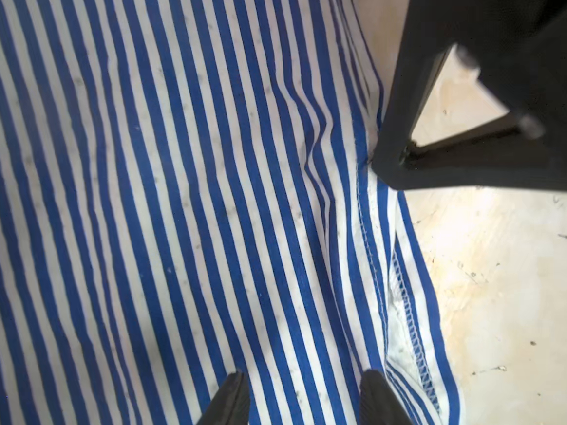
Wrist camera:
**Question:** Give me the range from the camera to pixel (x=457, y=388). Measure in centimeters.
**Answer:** about 14.8 centimeters

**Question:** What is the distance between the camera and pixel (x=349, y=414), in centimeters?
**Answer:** about 14.6 centimeters

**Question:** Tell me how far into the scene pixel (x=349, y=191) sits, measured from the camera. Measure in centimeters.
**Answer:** about 14.6 centimeters

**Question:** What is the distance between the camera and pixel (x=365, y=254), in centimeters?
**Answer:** about 14.6 centimeters

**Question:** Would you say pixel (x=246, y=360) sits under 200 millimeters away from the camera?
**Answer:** yes

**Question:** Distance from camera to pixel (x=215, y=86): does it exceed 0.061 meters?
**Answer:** yes

